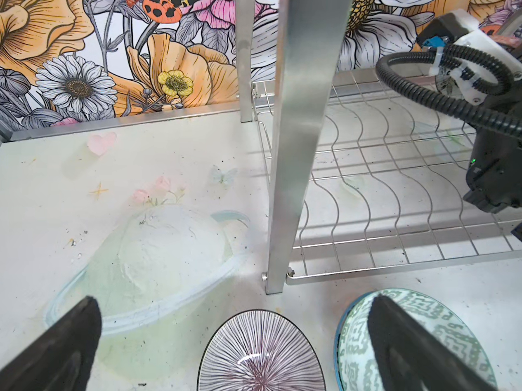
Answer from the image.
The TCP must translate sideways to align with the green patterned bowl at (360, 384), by 119mm to the right.
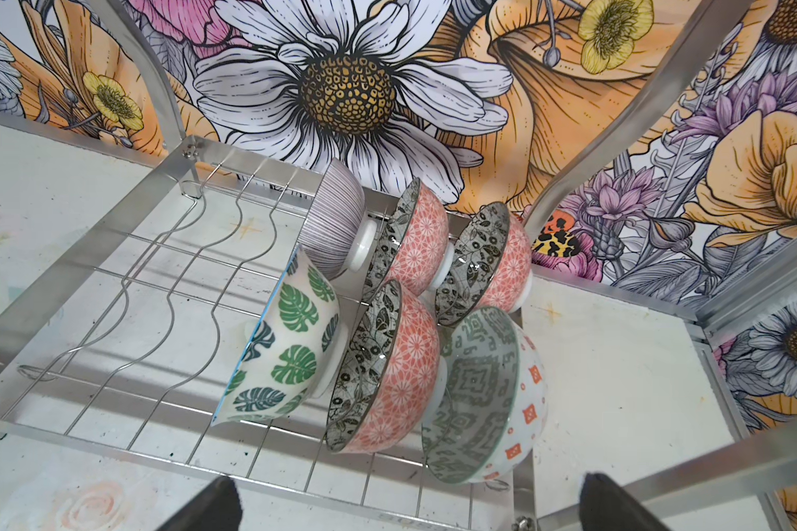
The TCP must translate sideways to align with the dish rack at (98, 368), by 250mm to the left.
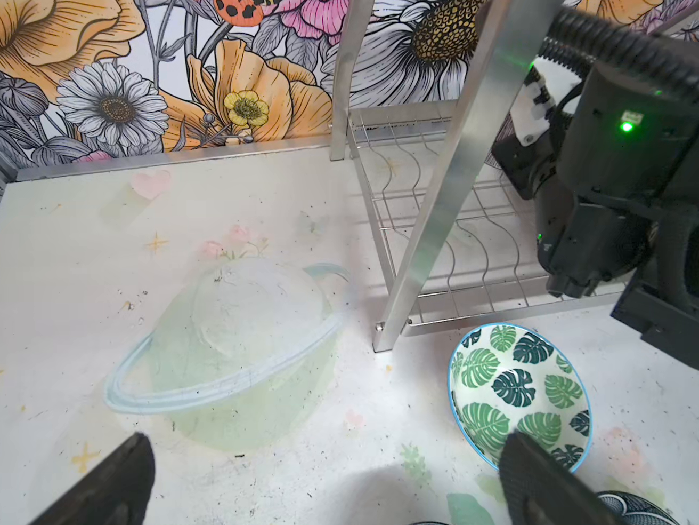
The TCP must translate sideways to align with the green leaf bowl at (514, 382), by 189mm to the right.
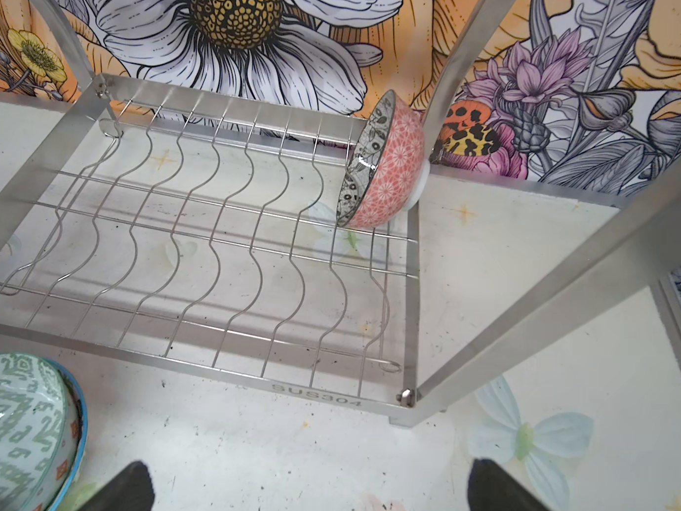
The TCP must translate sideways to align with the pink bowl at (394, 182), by 70mm to the right.
